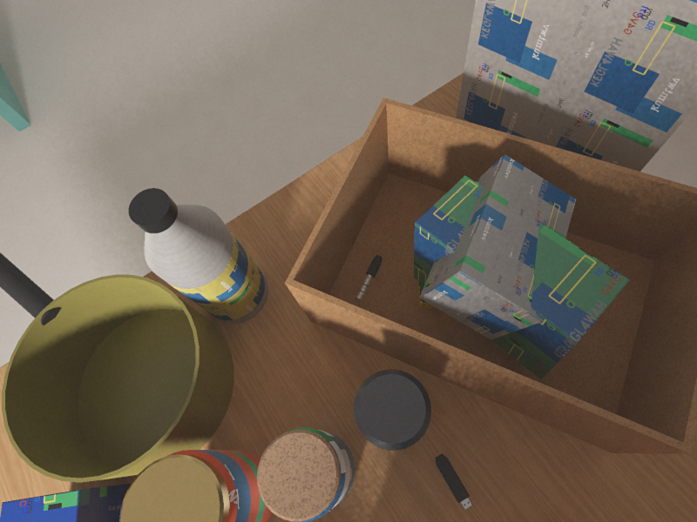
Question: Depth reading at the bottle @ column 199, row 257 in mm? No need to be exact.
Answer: 358 mm

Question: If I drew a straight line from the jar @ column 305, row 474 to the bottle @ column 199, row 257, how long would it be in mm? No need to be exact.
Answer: 180 mm

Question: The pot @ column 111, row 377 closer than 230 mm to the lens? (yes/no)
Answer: No

